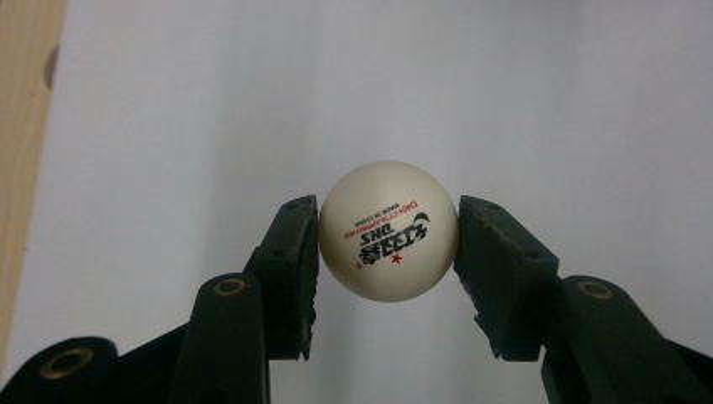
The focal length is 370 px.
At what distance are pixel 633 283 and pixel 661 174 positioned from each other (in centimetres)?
6.4

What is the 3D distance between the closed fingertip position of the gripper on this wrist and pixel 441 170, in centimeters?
12.2

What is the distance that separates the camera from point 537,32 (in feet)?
0.734

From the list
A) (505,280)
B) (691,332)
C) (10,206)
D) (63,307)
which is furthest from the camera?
(10,206)

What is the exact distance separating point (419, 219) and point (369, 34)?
198 millimetres

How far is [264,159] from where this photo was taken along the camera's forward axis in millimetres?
243

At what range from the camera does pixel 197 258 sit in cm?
24.4

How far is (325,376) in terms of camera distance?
22.2cm

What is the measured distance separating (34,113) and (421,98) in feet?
1.036

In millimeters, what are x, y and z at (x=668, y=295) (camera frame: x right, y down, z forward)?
(170, 51, 197)

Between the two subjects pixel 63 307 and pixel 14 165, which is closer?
pixel 63 307

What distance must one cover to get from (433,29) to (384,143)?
3.19 inches

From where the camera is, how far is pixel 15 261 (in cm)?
28.5

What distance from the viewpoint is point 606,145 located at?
0.211m

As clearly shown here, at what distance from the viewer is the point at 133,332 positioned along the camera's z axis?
245mm

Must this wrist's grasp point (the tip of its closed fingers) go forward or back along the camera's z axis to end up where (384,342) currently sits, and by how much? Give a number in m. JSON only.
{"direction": "forward", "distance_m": 0.105}

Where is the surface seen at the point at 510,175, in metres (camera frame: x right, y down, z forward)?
(0.092, -0.016, 0.217)

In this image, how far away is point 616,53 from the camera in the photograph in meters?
0.215

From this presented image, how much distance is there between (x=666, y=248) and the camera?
200 mm

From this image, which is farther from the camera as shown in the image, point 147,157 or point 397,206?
point 147,157

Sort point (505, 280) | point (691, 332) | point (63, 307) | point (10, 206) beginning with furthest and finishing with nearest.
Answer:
point (10, 206), point (63, 307), point (691, 332), point (505, 280)

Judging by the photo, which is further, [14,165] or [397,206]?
[14,165]

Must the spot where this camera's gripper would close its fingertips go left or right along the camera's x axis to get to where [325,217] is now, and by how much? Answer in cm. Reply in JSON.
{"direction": "left", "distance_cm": 1.7}

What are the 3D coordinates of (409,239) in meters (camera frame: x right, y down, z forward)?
(0.011, 0.008, 0.078)

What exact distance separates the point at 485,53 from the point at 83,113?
0.289 m

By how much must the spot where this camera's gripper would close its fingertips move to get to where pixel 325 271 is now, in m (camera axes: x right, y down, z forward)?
(-0.029, 0.036, 0.116)

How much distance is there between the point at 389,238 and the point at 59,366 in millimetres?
58
